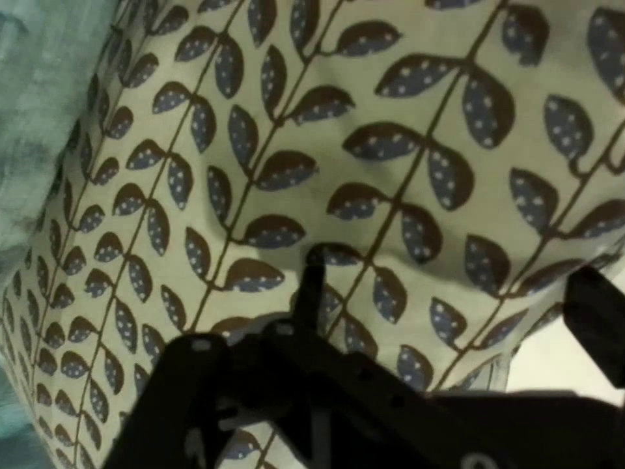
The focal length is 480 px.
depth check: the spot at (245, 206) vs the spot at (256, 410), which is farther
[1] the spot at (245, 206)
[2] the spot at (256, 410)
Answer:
1
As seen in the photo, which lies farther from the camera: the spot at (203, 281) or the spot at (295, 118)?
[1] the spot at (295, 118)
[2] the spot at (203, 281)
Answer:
2
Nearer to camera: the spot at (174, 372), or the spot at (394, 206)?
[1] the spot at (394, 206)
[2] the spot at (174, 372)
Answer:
2
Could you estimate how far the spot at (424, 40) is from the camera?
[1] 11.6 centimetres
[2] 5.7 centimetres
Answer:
1
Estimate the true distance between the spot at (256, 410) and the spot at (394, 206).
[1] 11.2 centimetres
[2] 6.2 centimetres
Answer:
2
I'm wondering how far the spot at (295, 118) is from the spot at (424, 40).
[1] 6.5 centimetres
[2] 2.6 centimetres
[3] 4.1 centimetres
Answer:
3
